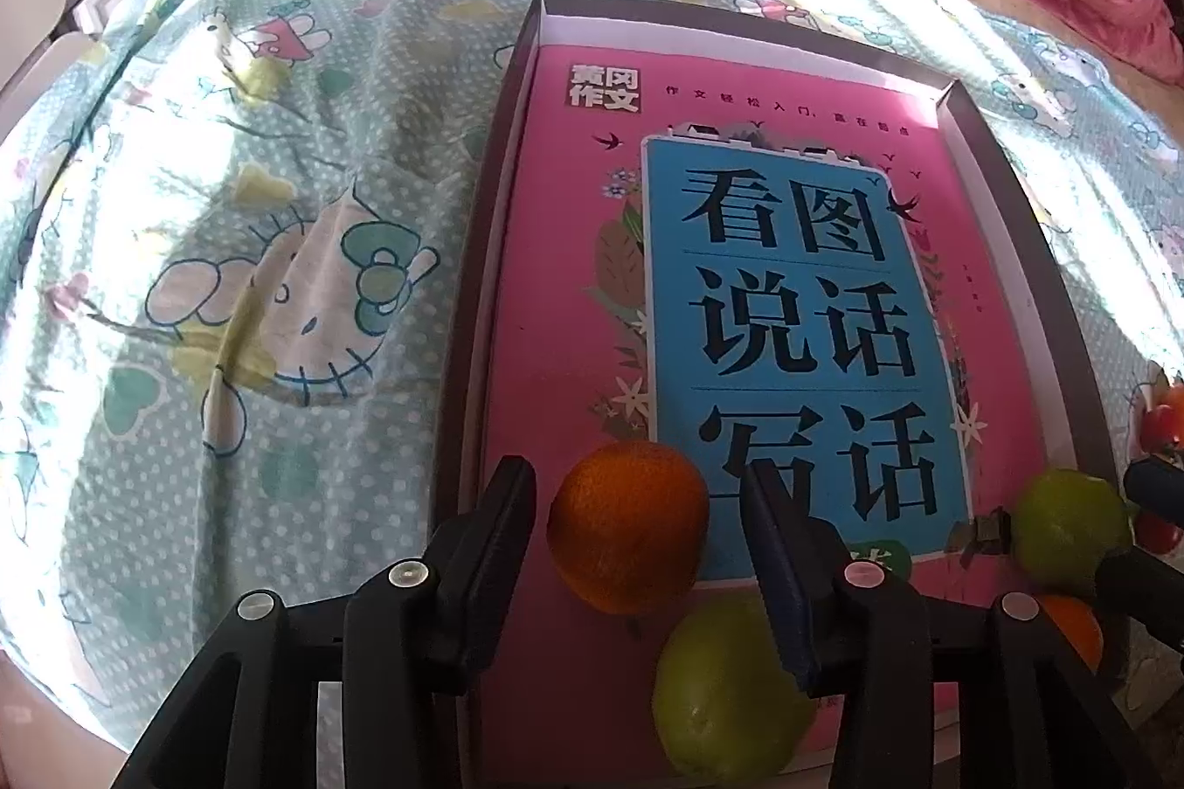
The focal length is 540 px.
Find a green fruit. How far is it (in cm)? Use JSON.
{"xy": [729, 691], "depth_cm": 9.2}
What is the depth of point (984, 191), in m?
0.218
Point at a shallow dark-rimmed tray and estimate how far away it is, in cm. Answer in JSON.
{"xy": [471, 346], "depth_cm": 14.1}
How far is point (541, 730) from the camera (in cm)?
11.1
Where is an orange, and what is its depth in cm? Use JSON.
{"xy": [628, 538], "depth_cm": 10.7}
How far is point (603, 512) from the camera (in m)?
0.111
